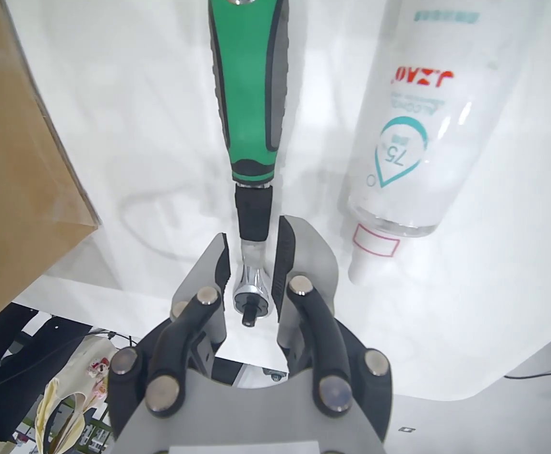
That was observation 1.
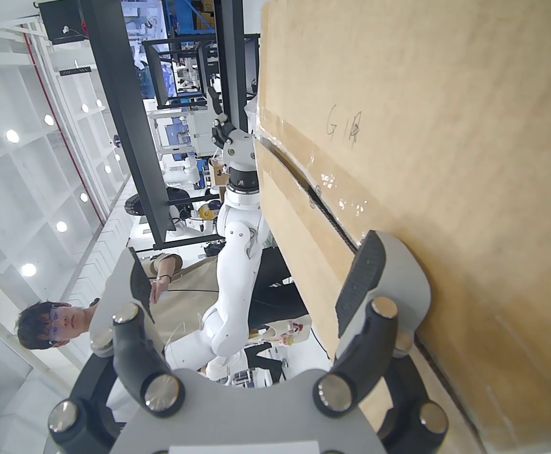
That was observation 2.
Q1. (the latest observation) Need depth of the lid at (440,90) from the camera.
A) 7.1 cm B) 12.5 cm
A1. A

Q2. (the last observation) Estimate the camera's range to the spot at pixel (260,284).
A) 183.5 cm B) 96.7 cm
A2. B

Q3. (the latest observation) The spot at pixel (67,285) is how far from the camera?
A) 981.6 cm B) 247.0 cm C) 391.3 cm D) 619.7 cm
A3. C

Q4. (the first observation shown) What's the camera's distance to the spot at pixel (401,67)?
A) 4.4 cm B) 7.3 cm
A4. B

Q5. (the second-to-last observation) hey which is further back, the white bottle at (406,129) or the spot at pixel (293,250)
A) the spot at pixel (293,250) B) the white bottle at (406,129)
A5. A

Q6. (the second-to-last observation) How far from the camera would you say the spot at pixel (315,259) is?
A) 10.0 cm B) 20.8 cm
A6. A

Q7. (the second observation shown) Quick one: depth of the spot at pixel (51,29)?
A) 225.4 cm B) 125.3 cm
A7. A

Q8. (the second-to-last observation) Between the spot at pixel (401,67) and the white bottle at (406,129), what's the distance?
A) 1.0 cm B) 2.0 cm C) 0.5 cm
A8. B

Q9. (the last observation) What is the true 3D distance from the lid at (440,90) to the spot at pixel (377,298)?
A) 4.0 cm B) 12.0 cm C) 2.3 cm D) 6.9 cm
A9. D

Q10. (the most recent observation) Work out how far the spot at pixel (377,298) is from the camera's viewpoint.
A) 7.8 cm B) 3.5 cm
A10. A

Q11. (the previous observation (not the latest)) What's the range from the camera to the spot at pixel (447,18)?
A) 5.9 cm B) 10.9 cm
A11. A

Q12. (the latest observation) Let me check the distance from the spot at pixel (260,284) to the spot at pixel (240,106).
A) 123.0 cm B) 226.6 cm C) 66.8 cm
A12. C

